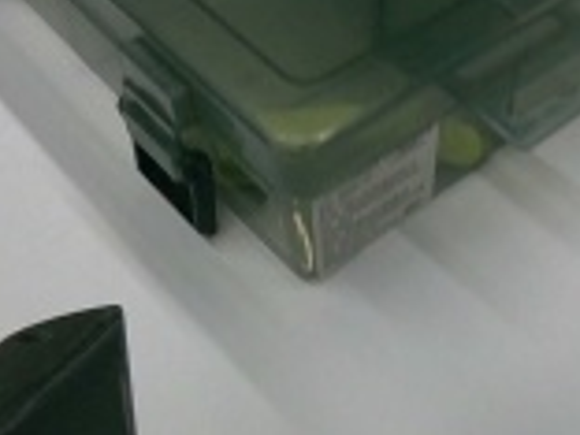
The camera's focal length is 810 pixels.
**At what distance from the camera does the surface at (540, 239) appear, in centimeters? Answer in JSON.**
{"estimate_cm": 18.8}

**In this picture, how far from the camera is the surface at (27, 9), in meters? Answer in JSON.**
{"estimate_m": 0.253}

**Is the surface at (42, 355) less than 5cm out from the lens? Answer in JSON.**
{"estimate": false}

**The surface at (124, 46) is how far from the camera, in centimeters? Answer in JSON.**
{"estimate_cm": 17.8}

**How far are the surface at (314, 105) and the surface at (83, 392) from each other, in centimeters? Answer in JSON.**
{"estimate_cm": 8.5}

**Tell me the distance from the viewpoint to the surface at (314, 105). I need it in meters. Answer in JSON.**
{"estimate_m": 0.155}

